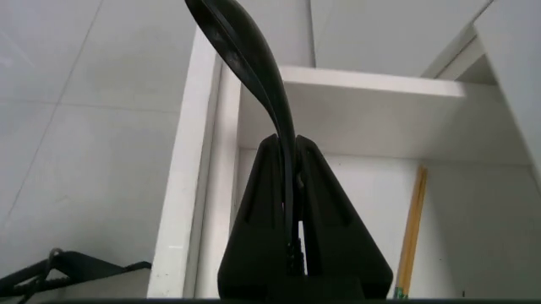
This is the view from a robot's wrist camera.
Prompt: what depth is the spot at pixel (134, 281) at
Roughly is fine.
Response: 42 cm.

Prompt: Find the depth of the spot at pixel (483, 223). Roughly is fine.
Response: 30 cm.

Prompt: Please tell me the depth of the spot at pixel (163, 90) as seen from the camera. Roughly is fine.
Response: 79 cm.

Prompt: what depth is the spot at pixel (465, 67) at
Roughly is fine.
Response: 26 cm.

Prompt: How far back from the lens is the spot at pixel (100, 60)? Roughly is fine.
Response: 85 cm.

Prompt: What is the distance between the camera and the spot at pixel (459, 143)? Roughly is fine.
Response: 32 cm.

